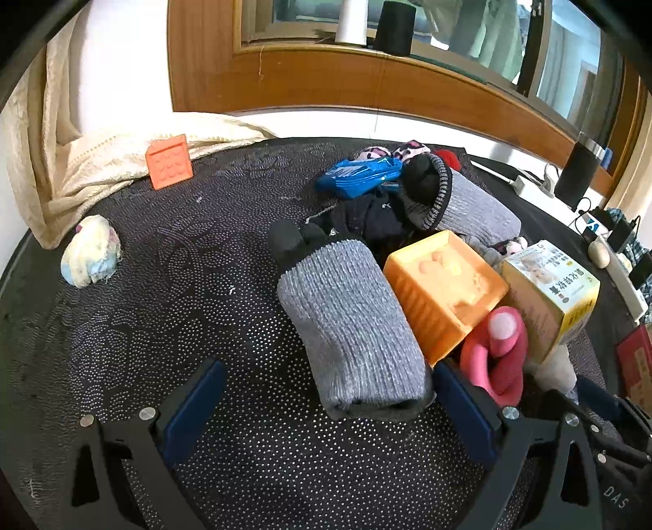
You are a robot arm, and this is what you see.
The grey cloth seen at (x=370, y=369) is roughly 4.6 centimeters across.
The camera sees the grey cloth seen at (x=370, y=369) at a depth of 9.0 centimeters.
